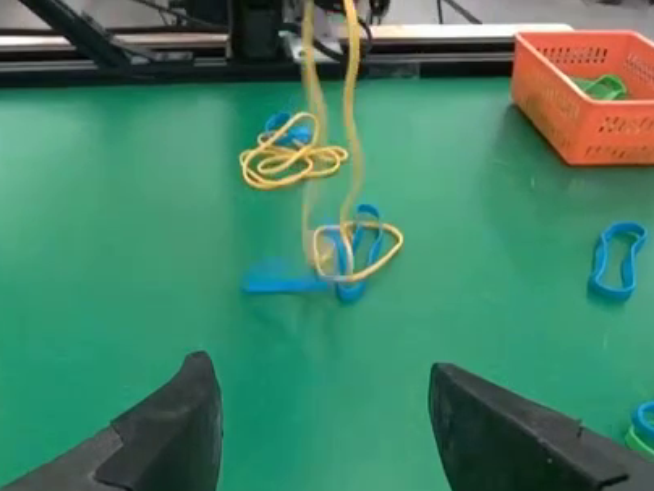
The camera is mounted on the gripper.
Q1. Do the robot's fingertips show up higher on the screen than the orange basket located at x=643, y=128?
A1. No

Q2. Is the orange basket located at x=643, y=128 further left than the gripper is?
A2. No

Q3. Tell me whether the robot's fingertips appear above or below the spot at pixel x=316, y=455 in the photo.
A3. Above

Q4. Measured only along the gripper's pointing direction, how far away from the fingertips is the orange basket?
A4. 29.7 centimeters

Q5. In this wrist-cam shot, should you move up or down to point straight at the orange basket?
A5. Up

